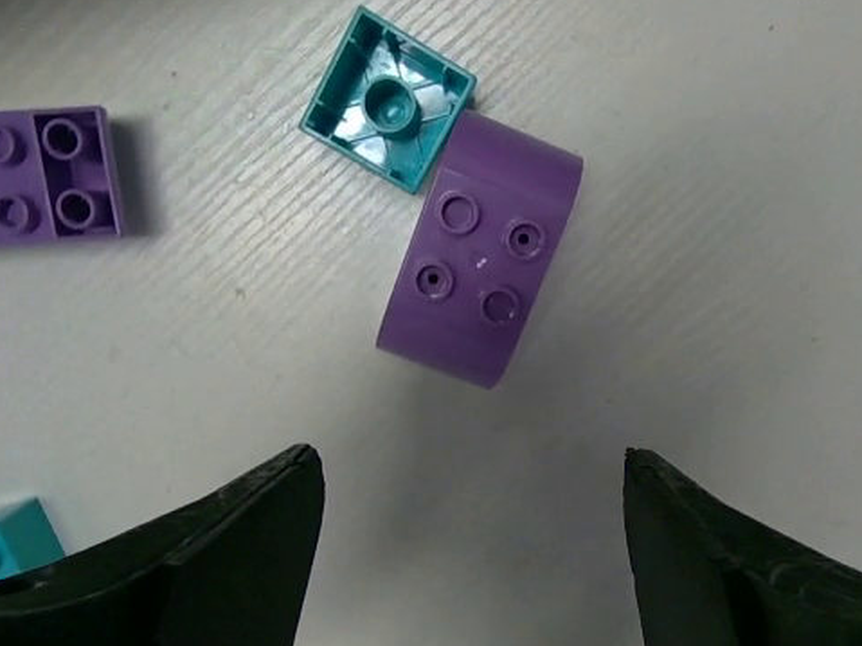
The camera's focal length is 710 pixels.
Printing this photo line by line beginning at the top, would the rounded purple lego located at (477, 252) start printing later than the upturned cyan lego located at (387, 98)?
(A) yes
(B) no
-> A
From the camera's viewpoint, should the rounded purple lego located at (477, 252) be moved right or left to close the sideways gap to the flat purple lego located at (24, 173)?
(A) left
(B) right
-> A
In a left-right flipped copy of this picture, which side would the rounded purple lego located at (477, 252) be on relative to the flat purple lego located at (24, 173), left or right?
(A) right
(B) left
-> B
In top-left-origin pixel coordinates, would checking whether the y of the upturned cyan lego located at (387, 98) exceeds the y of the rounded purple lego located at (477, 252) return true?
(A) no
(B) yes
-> A
